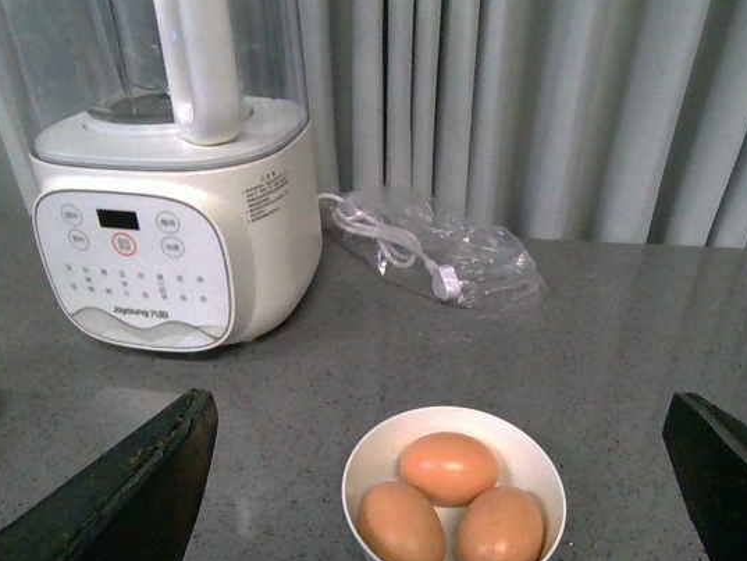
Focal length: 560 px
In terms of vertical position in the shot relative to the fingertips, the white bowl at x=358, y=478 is further down.
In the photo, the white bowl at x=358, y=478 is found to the left of the gripper.
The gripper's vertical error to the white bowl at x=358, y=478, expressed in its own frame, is 0.18 metres down.
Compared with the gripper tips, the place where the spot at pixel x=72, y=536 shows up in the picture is lower.
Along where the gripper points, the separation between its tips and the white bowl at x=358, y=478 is 0.14 metres.
